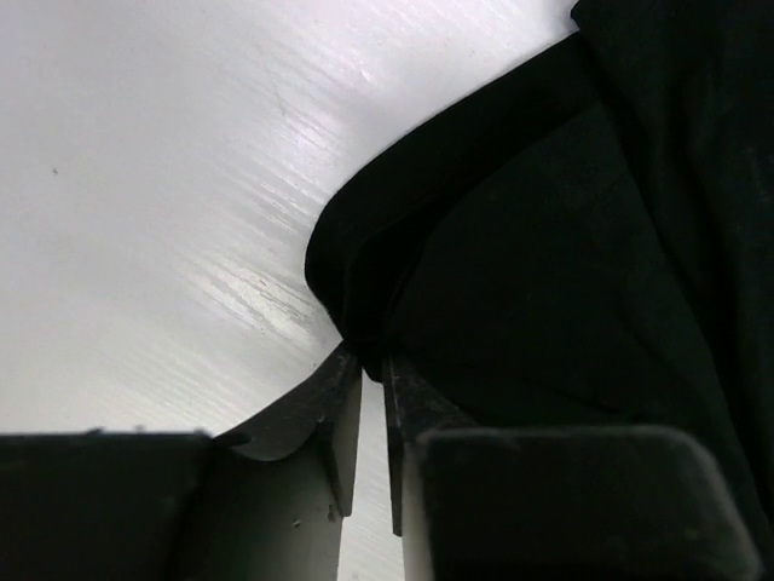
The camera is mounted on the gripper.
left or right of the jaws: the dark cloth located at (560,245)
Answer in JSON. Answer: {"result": "right"}
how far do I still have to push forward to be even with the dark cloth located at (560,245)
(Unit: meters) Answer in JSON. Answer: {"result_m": 0.024}
